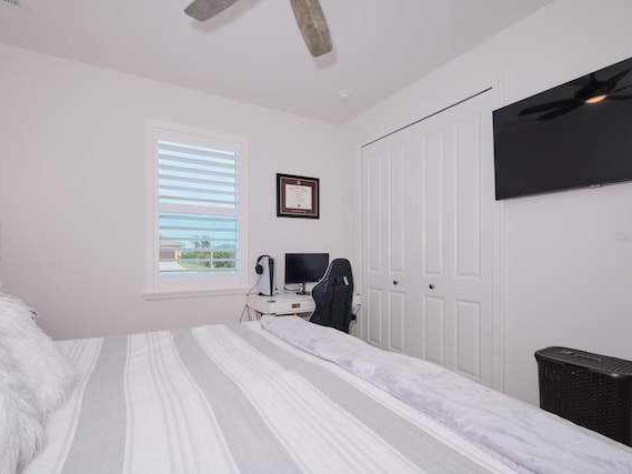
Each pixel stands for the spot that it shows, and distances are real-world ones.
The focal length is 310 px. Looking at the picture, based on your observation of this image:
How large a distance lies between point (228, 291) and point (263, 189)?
1070mm

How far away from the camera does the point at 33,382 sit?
0.84 metres

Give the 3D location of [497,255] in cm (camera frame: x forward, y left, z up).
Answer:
(217, -123, -13)

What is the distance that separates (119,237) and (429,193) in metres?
2.57

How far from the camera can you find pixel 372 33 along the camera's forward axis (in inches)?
84.3

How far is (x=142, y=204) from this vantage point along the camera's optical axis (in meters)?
2.56

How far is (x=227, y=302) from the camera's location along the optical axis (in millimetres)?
2922

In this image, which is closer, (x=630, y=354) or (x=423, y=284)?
(x=630, y=354)

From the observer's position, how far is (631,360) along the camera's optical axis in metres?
1.60

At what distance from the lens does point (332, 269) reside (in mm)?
2687

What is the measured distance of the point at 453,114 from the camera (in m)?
2.46

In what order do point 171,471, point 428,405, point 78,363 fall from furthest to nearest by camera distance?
point 78,363, point 428,405, point 171,471

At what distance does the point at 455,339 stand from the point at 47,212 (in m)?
3.20

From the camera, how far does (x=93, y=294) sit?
2352mm

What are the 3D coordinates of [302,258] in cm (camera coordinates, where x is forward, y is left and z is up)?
(320, 14, -22)

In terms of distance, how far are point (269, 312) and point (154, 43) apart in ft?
7.24

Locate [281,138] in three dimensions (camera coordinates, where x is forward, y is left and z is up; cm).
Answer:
(328, 37, 105)

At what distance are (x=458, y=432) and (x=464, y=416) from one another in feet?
0.13

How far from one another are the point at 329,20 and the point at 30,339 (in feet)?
7.30

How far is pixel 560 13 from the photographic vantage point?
73.9 inches

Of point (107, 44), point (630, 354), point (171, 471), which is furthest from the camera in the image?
point (107, 44)

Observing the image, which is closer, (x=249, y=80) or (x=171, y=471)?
(x=171, y=471)

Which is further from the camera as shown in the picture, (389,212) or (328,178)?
(328,178)
